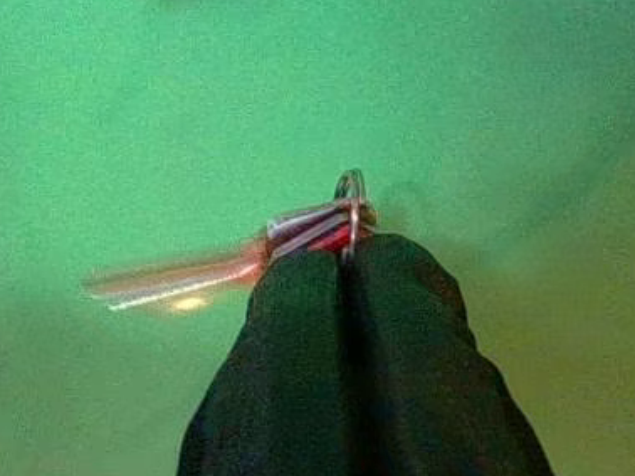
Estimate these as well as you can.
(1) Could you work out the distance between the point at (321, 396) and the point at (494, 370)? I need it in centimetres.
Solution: ~1.9 centimeters.
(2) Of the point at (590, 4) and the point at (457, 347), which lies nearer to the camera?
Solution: The point at (457, 347).
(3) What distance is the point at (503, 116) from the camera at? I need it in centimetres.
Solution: ~12.1 centimeters.
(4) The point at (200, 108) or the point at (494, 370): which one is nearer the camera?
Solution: The point at (494, 370).
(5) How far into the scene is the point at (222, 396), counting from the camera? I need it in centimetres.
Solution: ~7.0 centimeters.
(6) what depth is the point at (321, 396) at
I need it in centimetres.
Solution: ~6.6 centimeters.
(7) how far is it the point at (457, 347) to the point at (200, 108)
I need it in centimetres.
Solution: ~11.6 centimeters.
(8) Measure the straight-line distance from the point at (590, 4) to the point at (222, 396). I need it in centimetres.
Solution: ~8.5 centimeters.
